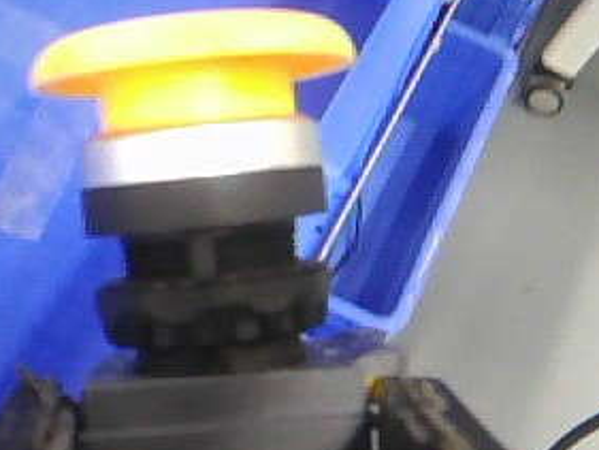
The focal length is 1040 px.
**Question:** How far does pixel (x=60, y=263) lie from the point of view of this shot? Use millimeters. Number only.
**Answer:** 476

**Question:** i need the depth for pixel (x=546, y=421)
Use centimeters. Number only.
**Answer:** 134.2

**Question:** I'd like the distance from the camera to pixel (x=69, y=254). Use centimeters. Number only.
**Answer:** 48.0

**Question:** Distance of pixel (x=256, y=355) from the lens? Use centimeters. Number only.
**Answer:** 11.0

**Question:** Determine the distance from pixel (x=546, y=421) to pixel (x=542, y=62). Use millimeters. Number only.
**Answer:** 616

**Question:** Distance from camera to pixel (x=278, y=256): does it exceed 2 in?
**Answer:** yes

